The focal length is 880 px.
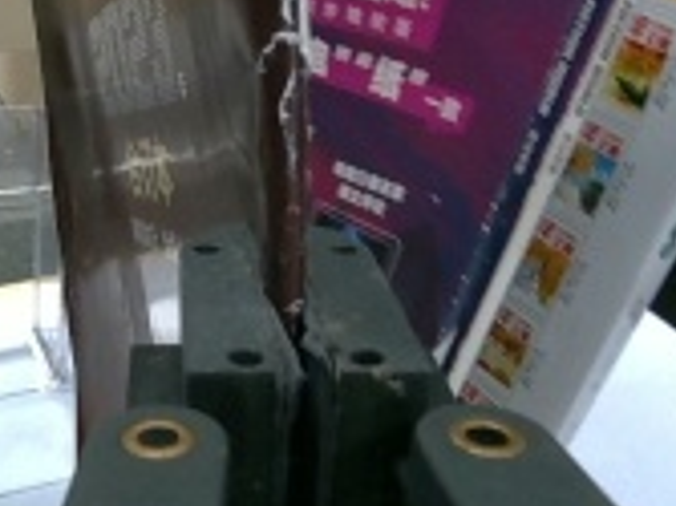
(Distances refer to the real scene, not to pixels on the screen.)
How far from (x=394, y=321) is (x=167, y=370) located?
0.079 feet

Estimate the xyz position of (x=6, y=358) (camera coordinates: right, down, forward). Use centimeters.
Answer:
(-15.8, 5.1, 40.2)

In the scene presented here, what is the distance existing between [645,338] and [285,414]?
472 millimetres

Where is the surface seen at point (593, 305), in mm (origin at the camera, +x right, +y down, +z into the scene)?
(83, 18, 312)

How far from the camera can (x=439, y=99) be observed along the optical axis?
0.832 feet

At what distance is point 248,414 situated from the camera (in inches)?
3.17

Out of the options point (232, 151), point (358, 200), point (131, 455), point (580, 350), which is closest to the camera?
point (131, 455)

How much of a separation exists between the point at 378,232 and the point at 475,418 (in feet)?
0.66

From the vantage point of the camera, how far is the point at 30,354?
40.7 cm

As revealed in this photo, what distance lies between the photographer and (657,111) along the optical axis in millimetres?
288

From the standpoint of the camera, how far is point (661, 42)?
0.28m

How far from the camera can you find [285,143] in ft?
0.31

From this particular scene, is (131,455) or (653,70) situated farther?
(653,70)

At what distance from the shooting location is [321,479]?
0.08 meters

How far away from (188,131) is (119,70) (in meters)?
0.05

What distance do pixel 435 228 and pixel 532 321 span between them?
0.09 metres

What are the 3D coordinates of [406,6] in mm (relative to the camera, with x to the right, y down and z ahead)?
(19, -70, 255)

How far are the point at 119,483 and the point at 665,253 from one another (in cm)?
26.2

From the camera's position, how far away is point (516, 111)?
9.34 inches

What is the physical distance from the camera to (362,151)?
0.28 metres

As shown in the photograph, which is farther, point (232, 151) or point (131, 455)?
point (232, 151)

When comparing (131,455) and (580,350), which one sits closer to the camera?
(131,455)

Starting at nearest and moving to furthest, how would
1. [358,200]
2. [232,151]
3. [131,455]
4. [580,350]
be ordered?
[131,455], [232,151], [358,200], [580,350]
